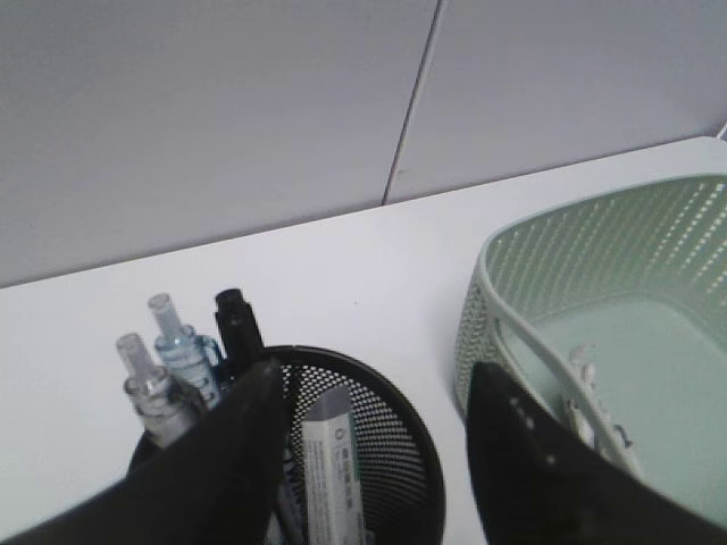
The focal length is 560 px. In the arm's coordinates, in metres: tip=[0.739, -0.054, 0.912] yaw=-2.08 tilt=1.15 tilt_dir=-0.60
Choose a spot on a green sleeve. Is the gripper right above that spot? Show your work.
Green sleeve: at (335, 466)
Where the gripper would land: (330, 500)
Offset right in the image ~ 0.000 m
Offset up in the image ~ 0.009 m
Image right, in the arm's axes = (cos(yaw), sin(yaw)) = (cos(-2.08), sin(-2.08)) = (-0.487, -0.873)
Image up, in the arm's axes = (-sin(yaw), cos(yaw)) = (0.873, -0.487)
Move = offset right * image right + offset up * image up = 0.000 * (-0.487, -0.873) + 0.009 * (0.873, -0.487) = (0.008, -0.004) m
Goal = tip + move = (0.739, -0.054) + (0.008, -0.004) = (0.747, -0.058) m
Distance to move = sqrt(0.008**2 + (-0.004)**2) = 0.009 m
Lined up (within 0.02 m)? 0.009 < 0.02, so yes
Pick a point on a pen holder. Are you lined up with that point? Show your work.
Pen holder: at (386, 454)
Where the gripper would land: (330, 500)
Offset right in the image ~ 0.016 m
Offset up in the image ~ 0.014 m
Image right, in the arm's axes = (cos(yaw), sin(yaw)) = (cos(-2.08), sin(-2.08)) = (-0.487, -0.873)
Image up, in the arm's axes = (-sin(yaw), cos(yaw)) = (0.873, -0.487)
Move = offset right * image right + offset up * image up = 0.016 * (-0.487, -0.873) + 0.014 * (0.873, -0.487) = (0.004, -0.021) m
Goal = tip + move = (0.739, -0.054) + (0.004, -0.021) = (0.743, -0.075) m
Distance to move = sqrt(0.004**2 + (-0.021)**2) = 0.021 m
Lined up (within 0.02 m)? 0.021 >= 0.02, so no
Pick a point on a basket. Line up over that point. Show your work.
Basket: at (567, 274)
Where the gripper would land: (330, 500)
Offset right in the image ~ 0.132 m
Offset up in the image ~ 0.148 m
Image right, in the arm's axes = (cos(yaw), sin(yaw)) = (cos(-2.08), sin(-2.08)) = (-0.487, -0.873)
Image up, in the arm's axes = (-sin(yaw), cos(yaw)) = (0.873, -0.487)
Move = offset right * image right + offset up * image up = 0.132 * (-0.487, -0.873) + 0.148 * (0.873, -0.487) = (0.065, -0.187) m
Goal = tip + move = (0.739, -0.054) + (0.065, -0.187) = (0.804, -0.241) m
Distance to move = sqrt(0.065**2 + (-0.187)**2) = 0.198 m
Lined up before moving (within 0.02 m)? 0.198 >= 0.02, so no
